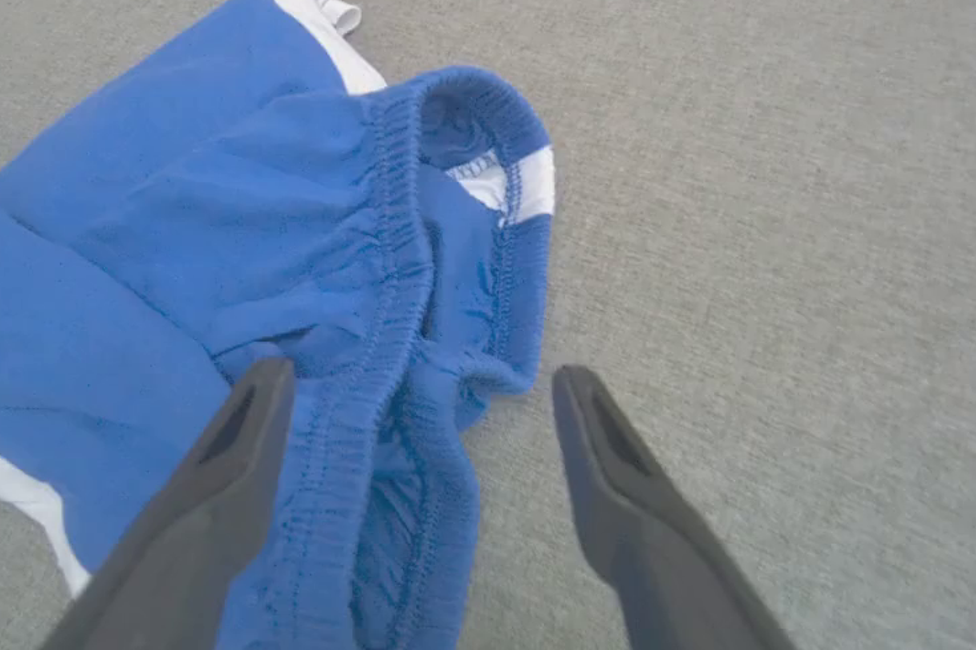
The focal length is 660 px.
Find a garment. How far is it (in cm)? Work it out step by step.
Position in the image: (267, 205)
Edge pixels: (51, 544), (392, 86)
Size in the image = sqrt((392 - 51)**2 + (544 - 86)**2) = 571 px
Real size ~ 16.1 cm
Depth = focal length * real size / size in the image = 660 * 16.1 / 571 = 18.6 cm
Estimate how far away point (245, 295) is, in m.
0.186
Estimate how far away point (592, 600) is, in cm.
16.6
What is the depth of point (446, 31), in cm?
26.7
